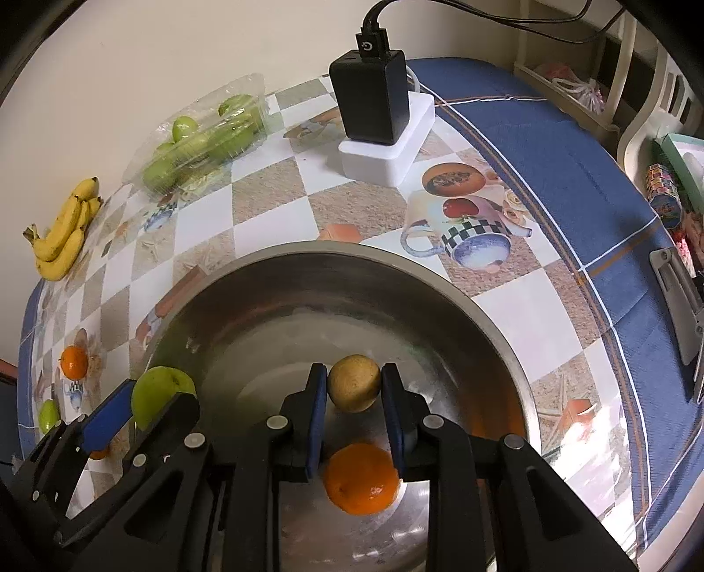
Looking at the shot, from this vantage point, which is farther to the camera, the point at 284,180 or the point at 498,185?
the point at 284,180

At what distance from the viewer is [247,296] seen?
0.501 ft

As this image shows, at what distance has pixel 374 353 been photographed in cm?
14.3

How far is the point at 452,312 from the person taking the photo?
118mm

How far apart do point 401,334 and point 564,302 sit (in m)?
0.110

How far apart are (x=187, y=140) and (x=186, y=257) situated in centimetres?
11.8

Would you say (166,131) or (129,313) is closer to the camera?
(129,313)

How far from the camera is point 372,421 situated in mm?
132

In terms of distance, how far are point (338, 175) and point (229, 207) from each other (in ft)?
0.322

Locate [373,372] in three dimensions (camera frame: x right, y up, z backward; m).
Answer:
(0.010, -0.030, -0.114)

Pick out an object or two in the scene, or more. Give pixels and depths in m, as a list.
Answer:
- bowl (455, 345): 0.123 m
- small round fruit (354, 390): 0.111 m
- orange (362, 480): 0.095 m
- desk (273, 194): 0.205 m

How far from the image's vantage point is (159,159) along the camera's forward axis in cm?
19.4

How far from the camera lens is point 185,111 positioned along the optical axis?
24.1 cm

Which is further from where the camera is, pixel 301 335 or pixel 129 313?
pixel 129 313

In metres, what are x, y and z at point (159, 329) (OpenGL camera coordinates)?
(-0.122, -0.017, -0.140)

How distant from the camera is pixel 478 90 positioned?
0.231 m

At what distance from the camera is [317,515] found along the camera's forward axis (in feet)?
0.382

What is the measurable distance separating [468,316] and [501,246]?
0.076m
